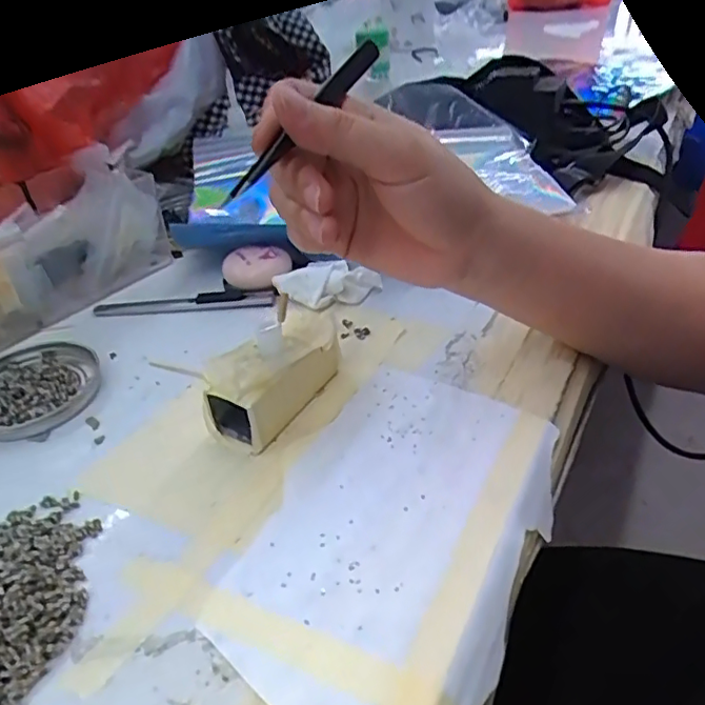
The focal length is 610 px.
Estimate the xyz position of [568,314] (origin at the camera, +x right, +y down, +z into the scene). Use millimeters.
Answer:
(116, -21, 324)

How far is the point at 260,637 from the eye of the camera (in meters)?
0.23

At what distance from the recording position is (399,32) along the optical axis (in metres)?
1.13

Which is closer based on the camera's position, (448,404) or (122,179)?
(448,404)

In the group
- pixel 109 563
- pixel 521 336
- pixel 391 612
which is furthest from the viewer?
pixel 521 336

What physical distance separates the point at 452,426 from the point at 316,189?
5.42 inches

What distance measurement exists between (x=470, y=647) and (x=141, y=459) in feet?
0.60

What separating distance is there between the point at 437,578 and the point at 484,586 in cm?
1.9

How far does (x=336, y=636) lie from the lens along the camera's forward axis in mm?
224

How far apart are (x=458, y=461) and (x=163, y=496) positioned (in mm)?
142

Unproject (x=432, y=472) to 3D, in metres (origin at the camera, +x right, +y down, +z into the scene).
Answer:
(0.038, 0.057, 0.286)

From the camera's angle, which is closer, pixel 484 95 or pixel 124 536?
pixel 124 536

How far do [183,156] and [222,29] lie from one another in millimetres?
125

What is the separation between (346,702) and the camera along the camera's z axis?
204mm

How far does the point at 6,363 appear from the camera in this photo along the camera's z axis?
0.37 meters

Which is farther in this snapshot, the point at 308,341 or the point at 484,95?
the point at 484,95

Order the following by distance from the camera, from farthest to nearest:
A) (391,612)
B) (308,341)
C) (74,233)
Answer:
(74,233) → (308,341) → (391,612)

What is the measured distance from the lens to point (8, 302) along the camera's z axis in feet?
1.28

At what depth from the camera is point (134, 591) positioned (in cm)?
24.6

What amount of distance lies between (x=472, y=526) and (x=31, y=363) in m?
0.28

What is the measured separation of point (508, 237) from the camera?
287 millimetres

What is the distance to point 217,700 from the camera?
210 mm

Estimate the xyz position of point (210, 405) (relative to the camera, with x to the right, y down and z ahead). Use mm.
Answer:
(-72, 27, 306)
